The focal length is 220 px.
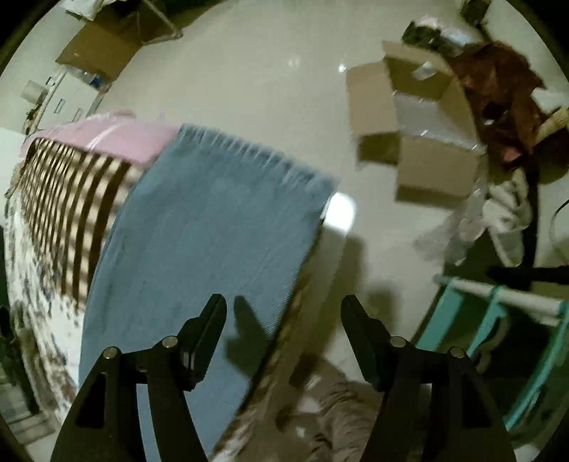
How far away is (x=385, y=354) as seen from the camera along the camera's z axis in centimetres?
6.6
